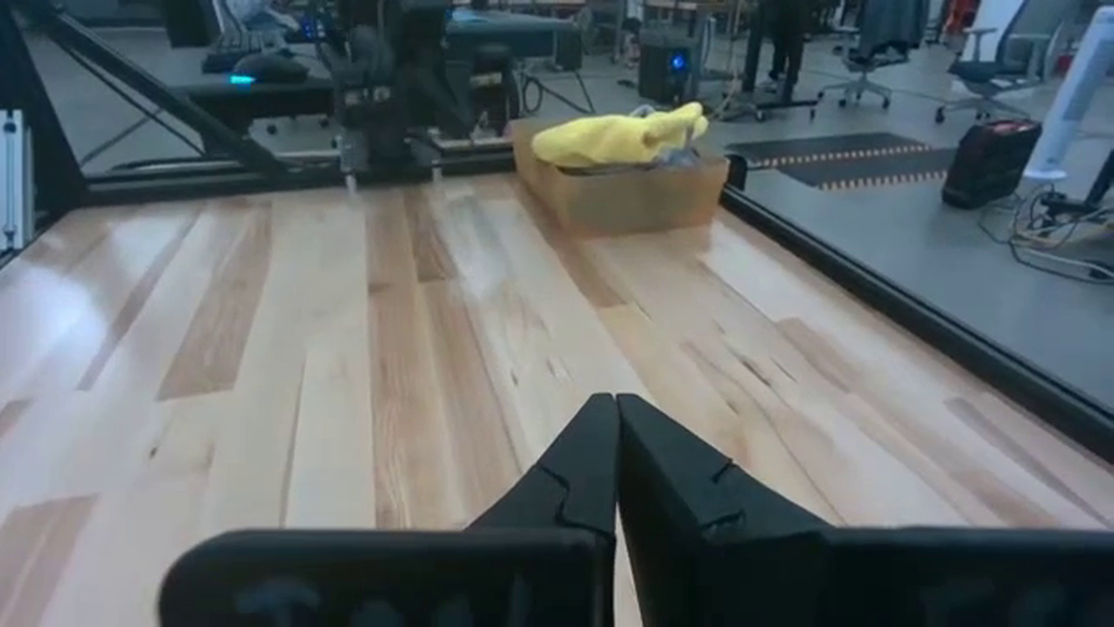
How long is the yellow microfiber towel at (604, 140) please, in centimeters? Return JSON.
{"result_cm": 17.4}
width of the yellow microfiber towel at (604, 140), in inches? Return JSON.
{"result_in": 1.9}
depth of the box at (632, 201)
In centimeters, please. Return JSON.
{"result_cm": 56.6}
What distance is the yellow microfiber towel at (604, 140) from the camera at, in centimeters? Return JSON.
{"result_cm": 54.5}
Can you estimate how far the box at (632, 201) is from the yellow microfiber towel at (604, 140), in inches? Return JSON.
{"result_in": 2.6}
